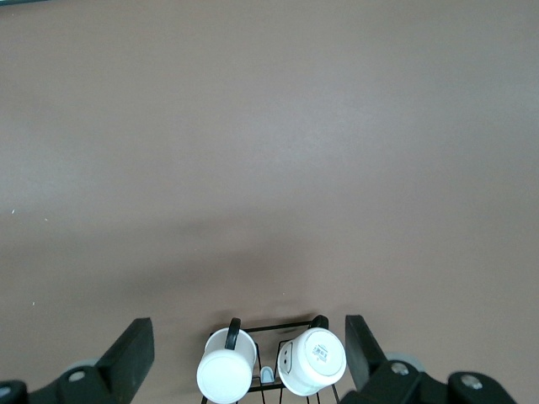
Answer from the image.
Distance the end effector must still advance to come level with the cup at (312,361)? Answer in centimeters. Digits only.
31.0
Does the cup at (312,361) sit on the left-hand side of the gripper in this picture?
No.
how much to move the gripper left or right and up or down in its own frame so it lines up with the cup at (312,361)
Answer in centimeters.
right: 7.6, then down: 22.1
